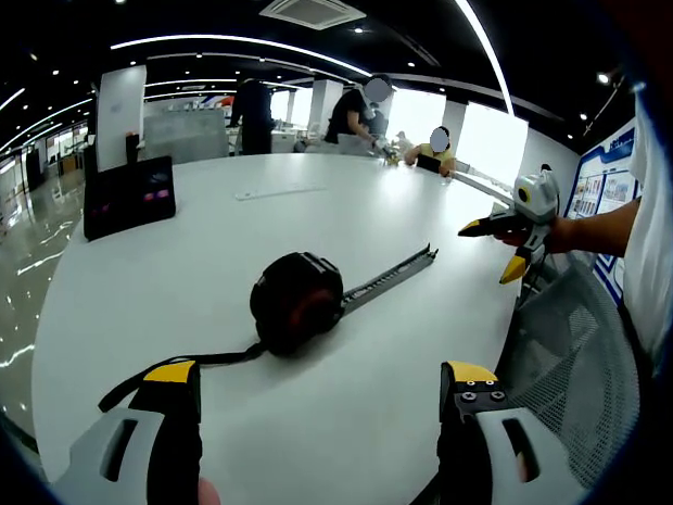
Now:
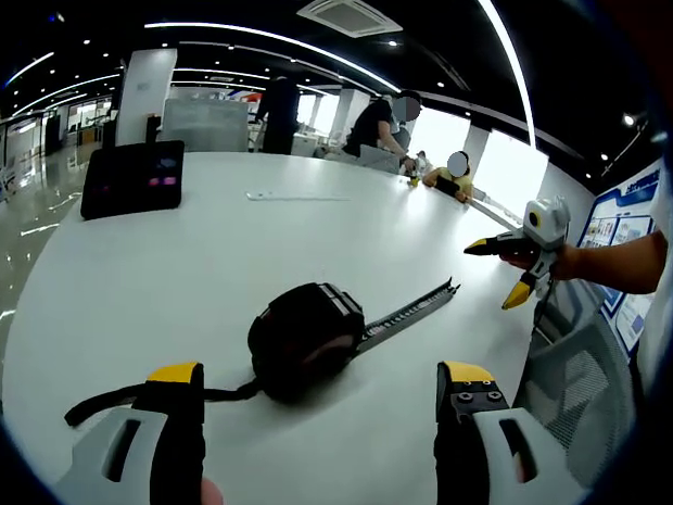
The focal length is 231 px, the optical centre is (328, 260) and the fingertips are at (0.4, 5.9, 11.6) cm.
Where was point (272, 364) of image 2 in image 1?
[272, 322]
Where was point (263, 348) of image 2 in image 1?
[263, 310]
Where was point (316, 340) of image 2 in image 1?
[303, 295]
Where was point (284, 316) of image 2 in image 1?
[277, 283]
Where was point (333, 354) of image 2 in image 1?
[319, 308]
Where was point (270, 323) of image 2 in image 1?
[266, 288]
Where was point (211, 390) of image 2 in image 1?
[225, 354]
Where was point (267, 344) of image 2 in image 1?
[266, 304]
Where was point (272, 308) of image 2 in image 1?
[266, 276]
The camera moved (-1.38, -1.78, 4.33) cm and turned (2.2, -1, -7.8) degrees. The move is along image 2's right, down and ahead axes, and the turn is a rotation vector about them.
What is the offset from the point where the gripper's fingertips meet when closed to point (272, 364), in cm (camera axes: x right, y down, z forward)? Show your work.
Match in image 1: (272, 322)
Lens distortion: too large to triangulate
Depth by eye ≈ 13.3 cm
Right of the camera ≈ -3.5 cm
Down from the camera ≈ 6.6 cm
Offset = (right, down, depth) − fingertips = (-3.5, 6.6, 13.3) − (0.4, 5.9, 11.6) = (-3.9, 0.7, 1.7) cm
Would the fingertips close on that exact spot? no
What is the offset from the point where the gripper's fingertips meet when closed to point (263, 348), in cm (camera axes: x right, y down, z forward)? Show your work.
Match in image 1: (263, 310)
Lens distortion: too large to triangulate
Depth by eye ≈ 13.6 cm
Right of the camera ≈ -4.2 cm
Down from the camera ≈ 5.6 cm
Offset = (right, down, depth) − fingertips = (-4.2, 5.6, 13.6) − (0.4, 5.9, 11.6) = (-4.6, -0.3, 2.0) cm
Would the fingertips close on that exact spot? no
